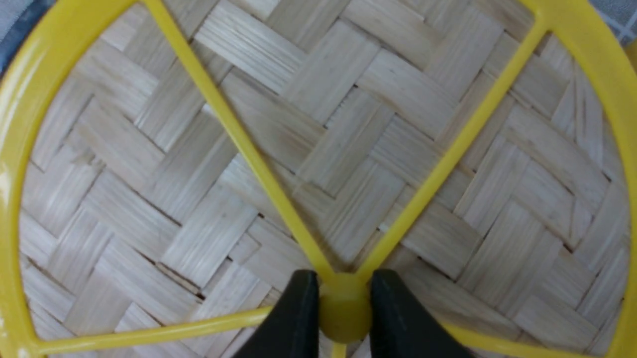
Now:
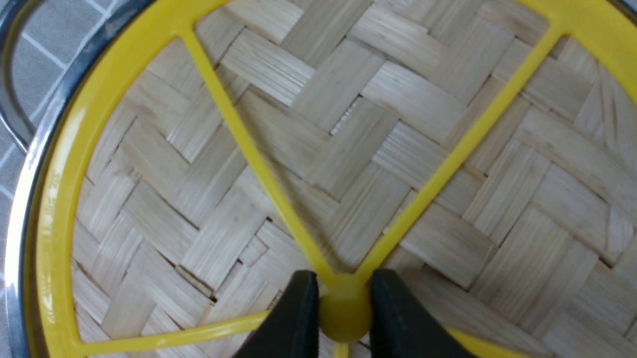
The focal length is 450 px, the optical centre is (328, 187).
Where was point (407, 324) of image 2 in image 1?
on the gripper
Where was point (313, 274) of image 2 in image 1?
on the gripper
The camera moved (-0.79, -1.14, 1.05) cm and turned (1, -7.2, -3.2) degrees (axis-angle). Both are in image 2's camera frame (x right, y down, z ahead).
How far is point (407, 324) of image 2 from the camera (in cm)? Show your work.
In image 1: it moves with the camera, so can't triangulate
Depth by eye ≈ 8.6 cm
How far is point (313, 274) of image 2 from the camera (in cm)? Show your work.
In image 1: it moves with the camera, so can't triangulate
Depth by eye ≈ 11.2 cm
